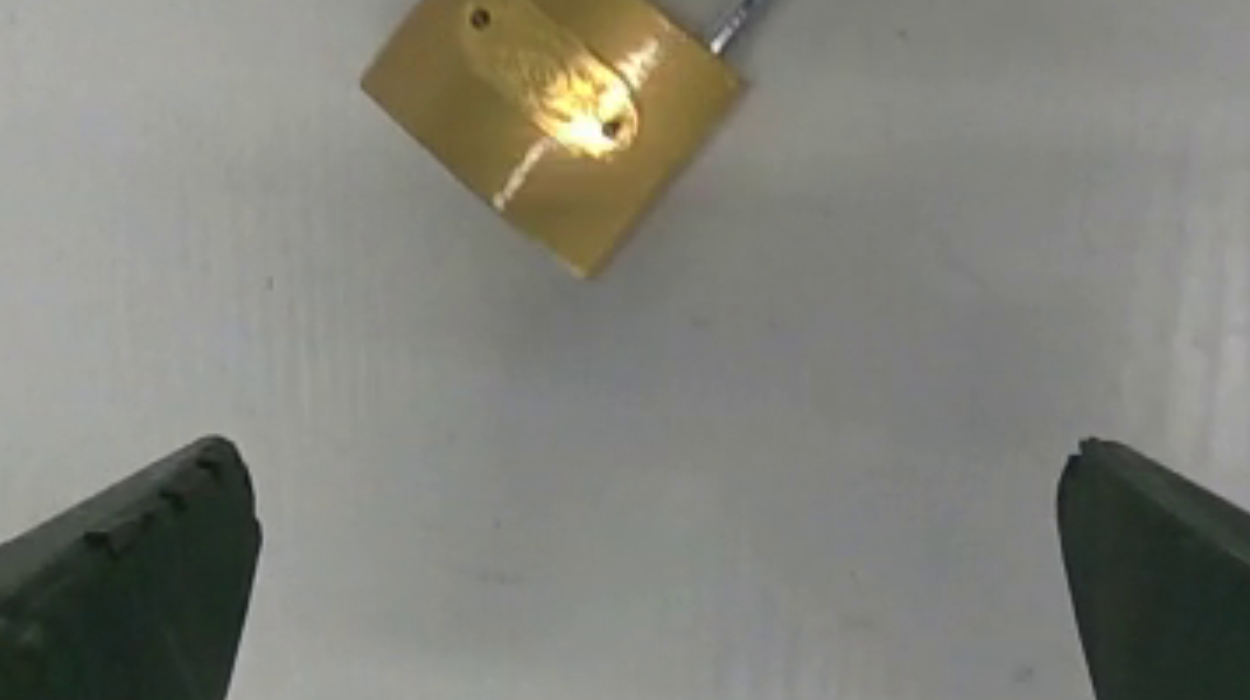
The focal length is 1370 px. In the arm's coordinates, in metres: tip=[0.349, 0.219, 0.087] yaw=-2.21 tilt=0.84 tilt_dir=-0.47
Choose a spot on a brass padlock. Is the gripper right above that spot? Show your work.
Brass padlock: at (554, 92)
Going straight down, the gripper lands at: (747, 400)
Error right in the picture: about -0.026 m
Error up in the picture: about 0.047 m
Picture right, in the arm's axes = (cos(yaw), sin(yaw)) = (cos(-2.21), sin(-2.21)) = (-0.597, -0.803)
Picture up, in the arm's axes = (-sin(yaw), cos(yaw)) = (0.803, -0.597)
Move = error right * picture right + error up * picture up = -0.026 * (-0.597, -0.803) + 0.047 * (0.803, -0.597) = (0.053, -0.007) m
New position = tip + move = (0.349, 0.219) + (0.053, -0.007) = (0.402, 0.212) m
Length of the move = sqrt(0.053^2 + (-0.007)^2) = 0.053 m
Lined up (within 0.02 m)? 0.053 >= 0.02, so no
